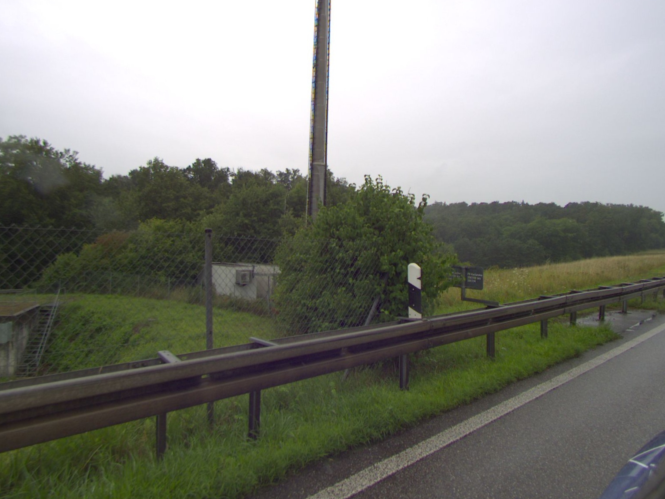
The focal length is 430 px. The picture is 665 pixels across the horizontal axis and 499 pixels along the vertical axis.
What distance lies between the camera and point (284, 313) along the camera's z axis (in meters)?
7.76

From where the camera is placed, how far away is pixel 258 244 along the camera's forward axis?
40778 millimetres

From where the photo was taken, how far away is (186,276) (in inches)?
1342

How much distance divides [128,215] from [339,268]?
60.4 meters

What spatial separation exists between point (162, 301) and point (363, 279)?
26161 mm

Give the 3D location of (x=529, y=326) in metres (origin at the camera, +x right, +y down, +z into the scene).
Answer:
(3.64, 1.39, 8.39)

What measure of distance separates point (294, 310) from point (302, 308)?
449mm

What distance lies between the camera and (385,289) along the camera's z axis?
5.74 meters

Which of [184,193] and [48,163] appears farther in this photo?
[184,193]

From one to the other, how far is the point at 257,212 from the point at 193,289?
1569cm

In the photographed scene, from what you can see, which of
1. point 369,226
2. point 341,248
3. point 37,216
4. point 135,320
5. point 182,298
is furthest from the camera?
point 37,216

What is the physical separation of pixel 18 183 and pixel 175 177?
70.2ft

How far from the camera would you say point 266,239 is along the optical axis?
4145 cm

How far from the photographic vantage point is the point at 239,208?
42.3 meters

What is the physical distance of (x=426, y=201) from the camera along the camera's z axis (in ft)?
19.8

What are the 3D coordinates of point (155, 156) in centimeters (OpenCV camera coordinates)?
(-2891, -1465, 6839)

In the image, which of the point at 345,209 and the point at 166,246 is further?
the point at 166,246

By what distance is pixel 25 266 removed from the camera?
5054 centimetres

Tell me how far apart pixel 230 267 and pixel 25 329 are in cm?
1416

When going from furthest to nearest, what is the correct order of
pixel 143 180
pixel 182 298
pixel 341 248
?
pixel 143 180 → pixel 182 298 → pixel 341 248

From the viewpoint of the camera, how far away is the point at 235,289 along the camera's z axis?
3357cm

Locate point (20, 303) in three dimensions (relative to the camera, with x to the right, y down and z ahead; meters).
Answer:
(-19.17, 3.19, 25.04)
